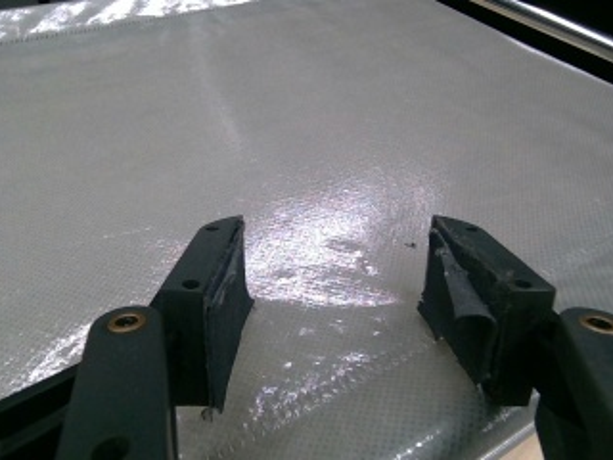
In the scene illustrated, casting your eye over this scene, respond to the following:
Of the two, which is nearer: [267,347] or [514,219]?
[267,347]

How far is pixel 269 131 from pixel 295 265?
0.103 m

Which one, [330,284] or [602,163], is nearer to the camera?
[330,284]

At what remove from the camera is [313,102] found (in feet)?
0.869

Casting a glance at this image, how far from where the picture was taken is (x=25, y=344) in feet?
0.457

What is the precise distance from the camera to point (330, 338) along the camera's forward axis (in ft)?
0.433

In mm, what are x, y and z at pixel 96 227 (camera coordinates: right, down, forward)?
(-95, -1, 186)

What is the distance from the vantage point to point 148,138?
236 mm

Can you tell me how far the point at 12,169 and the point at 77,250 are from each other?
80mm

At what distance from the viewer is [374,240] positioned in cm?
18.0

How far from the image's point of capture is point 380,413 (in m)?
0.102

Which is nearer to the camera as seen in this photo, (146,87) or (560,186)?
(560,186)

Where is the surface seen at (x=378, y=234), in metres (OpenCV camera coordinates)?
(0.031, 0.002, 0.183)

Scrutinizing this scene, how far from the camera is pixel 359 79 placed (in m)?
0.288

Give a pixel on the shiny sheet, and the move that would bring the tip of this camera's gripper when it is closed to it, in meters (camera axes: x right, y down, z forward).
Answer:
(280, 125), offset (-0.024, -0.068, 0.133)

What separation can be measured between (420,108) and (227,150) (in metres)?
0.124

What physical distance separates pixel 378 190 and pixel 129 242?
0.386 ft

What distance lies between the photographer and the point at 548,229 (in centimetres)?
18.7
